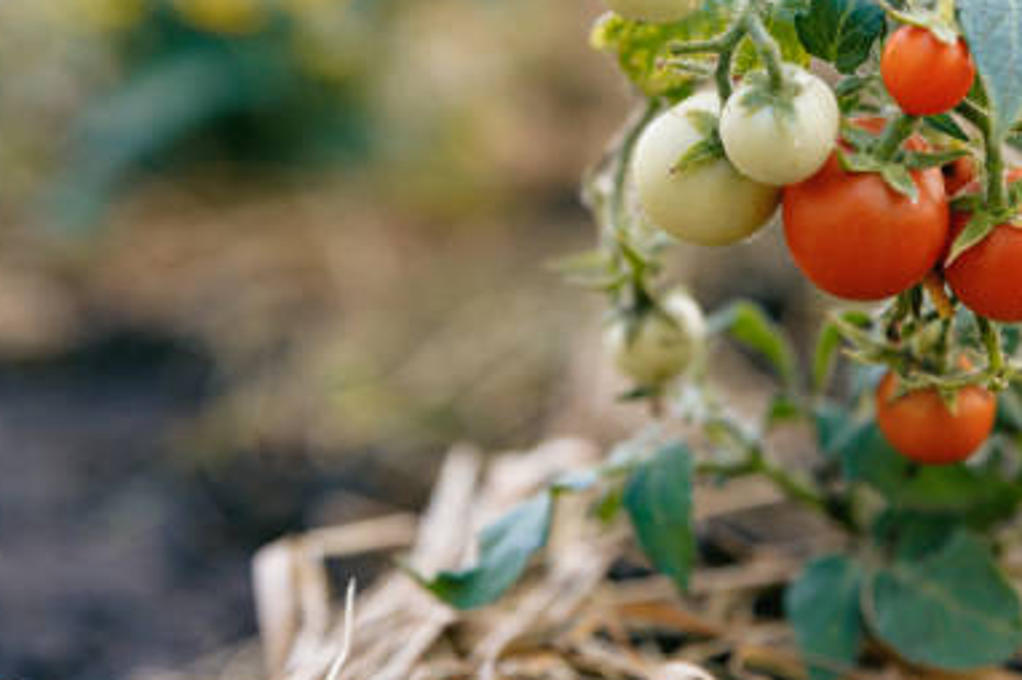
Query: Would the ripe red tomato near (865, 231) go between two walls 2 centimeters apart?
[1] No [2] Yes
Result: [1] No
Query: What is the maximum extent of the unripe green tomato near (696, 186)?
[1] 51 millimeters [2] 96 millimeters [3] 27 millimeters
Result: [3] 27 millimeters
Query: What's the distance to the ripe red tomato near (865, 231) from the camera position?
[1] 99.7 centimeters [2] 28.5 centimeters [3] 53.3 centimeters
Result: [2] 28.5 centimeters
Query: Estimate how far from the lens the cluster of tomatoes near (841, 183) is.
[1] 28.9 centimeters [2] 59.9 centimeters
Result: [1] 28.9 centimeters
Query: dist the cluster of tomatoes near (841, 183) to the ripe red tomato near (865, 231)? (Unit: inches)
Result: 0.4 inches.
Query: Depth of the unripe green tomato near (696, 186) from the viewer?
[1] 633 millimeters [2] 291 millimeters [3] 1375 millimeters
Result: [2] 291 millimeters
